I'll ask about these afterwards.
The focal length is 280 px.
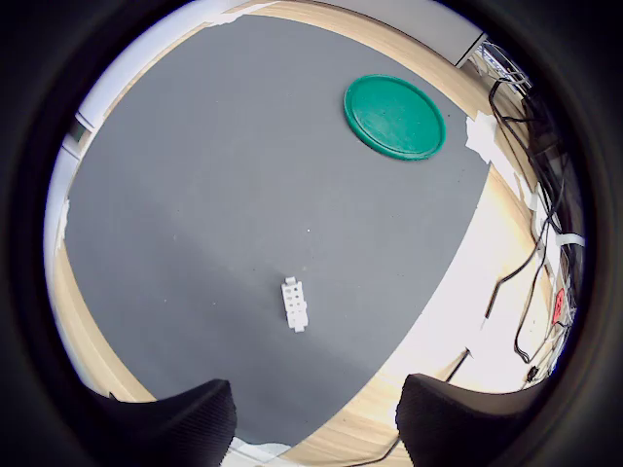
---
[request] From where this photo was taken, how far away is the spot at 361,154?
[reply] 18.1 centimetres.
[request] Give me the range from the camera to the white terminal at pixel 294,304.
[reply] 14.5 centimetres.
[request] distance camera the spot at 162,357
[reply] 15.5 centimetres.
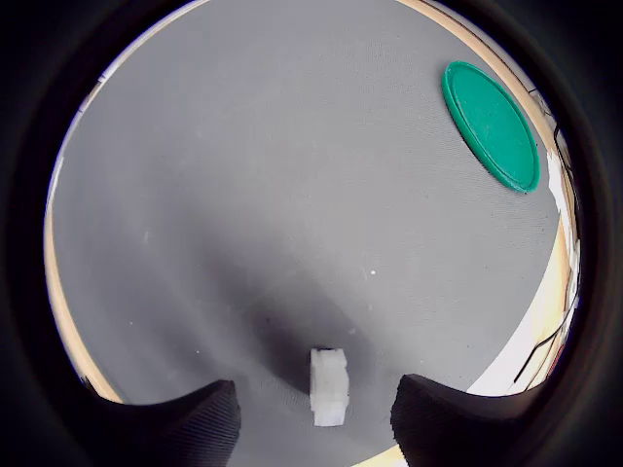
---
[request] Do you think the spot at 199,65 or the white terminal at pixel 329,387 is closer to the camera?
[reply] The white terminal at pixel 329,387.
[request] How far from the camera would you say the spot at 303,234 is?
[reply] 9.5 centimetres.
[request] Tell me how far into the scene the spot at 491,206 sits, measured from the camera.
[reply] 9.8 centimetres.
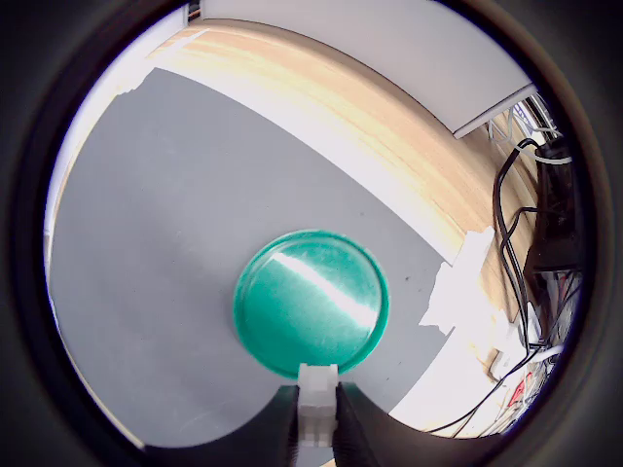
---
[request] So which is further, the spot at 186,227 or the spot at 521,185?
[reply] The spot at 521,185.
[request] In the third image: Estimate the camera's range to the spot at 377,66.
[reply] 16.5 centimetres.
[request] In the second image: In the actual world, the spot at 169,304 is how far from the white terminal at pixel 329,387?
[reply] 6.9 centimetres.
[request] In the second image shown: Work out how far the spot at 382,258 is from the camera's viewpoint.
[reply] 9.6 centimetres.
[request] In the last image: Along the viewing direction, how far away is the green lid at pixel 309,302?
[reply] 14.8 centimetres.
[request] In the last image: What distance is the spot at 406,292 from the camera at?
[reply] 15.9 centimetres.
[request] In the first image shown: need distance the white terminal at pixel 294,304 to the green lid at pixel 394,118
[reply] 15.2 centimetres.
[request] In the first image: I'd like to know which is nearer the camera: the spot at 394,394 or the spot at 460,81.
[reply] The spot at 394,394.
